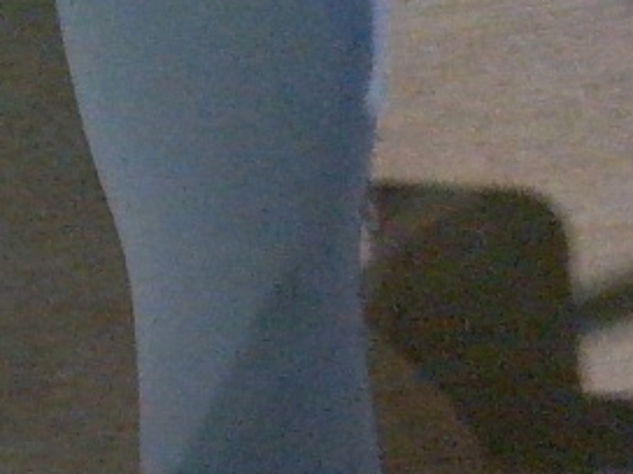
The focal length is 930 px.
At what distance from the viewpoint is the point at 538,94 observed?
0.148 m

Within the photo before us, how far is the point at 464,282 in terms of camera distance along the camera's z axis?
0.142 metres

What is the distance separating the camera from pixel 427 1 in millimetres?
150

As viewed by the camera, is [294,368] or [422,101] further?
[422,101]

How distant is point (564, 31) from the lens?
0.490 ft

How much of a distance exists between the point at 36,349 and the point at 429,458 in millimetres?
62

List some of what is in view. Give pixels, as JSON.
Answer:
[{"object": "pale long strip", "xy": [240, 259]}]

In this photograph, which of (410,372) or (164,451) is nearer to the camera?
(164,451)

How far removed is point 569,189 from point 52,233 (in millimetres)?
78

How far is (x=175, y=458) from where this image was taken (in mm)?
88

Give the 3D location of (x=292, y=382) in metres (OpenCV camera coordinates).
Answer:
(-0.002, 0.014, 0.089)

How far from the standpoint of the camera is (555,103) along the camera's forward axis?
0.147 metres

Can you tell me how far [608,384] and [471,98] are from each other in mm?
47

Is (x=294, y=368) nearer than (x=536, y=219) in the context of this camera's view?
Yes

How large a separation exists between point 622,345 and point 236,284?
0.234 feet

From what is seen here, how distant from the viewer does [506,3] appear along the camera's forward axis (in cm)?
15.0

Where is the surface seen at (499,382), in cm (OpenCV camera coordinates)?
(2.6, 2.1, 13.9)

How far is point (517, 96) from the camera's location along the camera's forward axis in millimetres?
148
